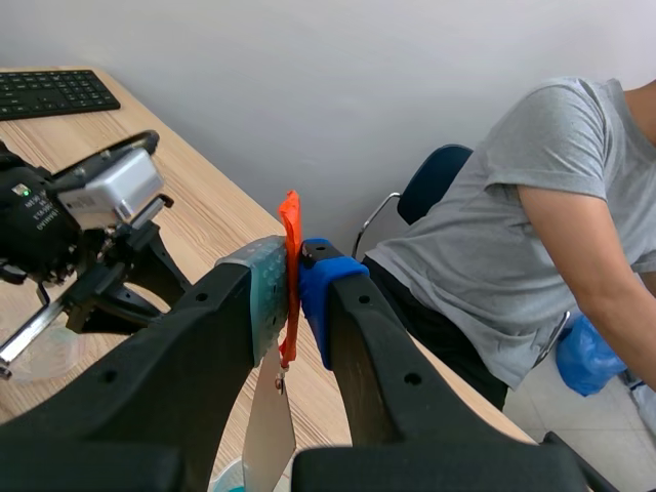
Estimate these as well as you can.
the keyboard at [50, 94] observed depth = 0.655 m
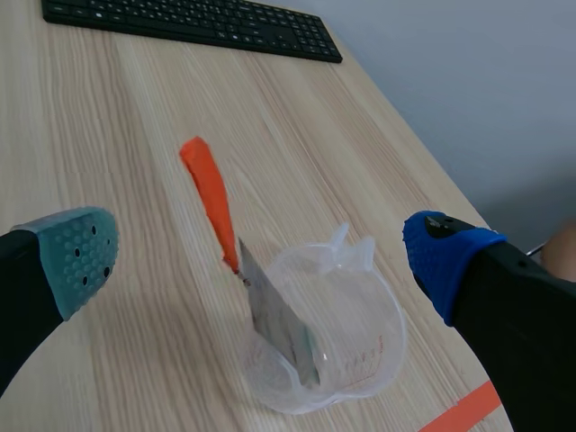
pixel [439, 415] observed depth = 0.282 m
